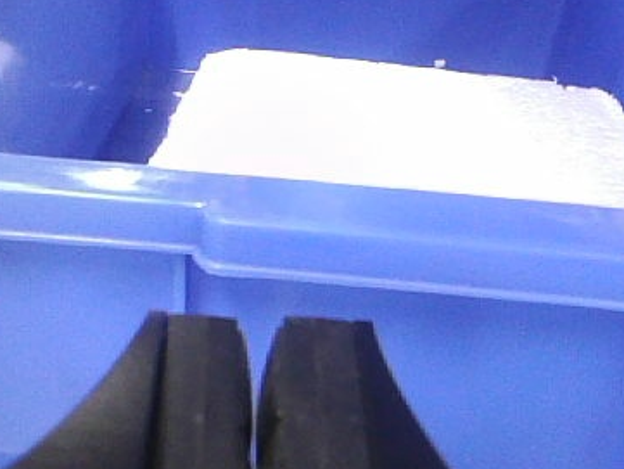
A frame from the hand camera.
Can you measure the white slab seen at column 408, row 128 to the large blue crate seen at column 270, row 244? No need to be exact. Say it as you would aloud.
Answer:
Twenty-seven centimetres.
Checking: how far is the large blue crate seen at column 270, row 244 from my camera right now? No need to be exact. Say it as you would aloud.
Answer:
Eighteen centimetres.
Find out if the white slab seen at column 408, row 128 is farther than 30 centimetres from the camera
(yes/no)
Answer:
Yes.
